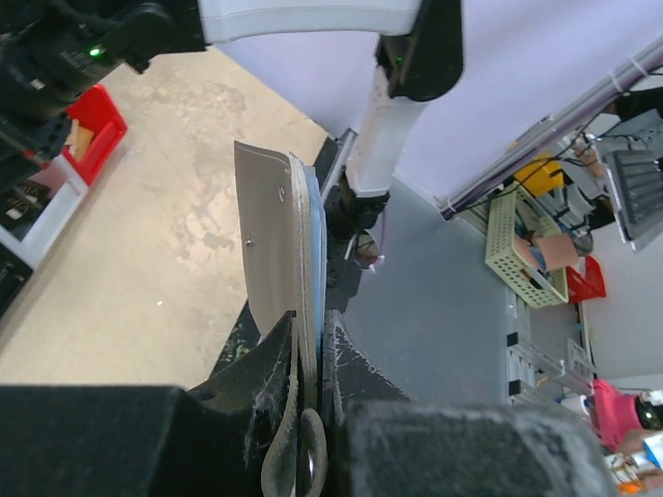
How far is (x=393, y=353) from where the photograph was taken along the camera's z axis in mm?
674

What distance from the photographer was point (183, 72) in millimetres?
716

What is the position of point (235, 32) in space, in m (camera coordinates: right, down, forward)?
(-0.081, -0.176, 0.320)

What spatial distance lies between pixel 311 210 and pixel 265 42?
0.810m

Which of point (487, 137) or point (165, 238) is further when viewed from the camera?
point (487, 137)

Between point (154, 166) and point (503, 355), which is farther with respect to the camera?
point (503, 355)

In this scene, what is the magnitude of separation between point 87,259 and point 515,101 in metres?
0.774

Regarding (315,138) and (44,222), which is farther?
(315,138)

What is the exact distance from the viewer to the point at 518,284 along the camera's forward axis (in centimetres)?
96.3

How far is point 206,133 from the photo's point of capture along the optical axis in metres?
0.680

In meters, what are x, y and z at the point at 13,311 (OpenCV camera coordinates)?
(-0.335, 0.061, 0.413)

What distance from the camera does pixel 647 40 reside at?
66.1 cm

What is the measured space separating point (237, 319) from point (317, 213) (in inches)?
18.08

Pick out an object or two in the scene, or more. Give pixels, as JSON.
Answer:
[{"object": "card holder", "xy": [271, 238]}]

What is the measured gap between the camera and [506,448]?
0.031 meters

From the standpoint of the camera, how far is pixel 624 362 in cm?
266.4

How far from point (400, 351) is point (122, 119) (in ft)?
1.807

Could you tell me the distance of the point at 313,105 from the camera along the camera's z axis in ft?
2.913
